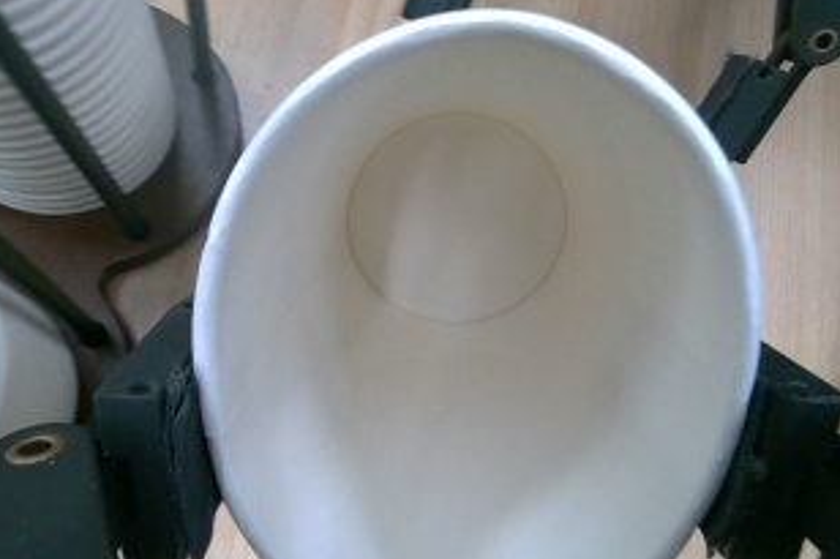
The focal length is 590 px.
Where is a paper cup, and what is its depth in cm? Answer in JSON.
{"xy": [478, 331], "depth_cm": 13.1}
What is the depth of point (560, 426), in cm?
9.7
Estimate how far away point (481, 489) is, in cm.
9.4
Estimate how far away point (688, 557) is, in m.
0.207
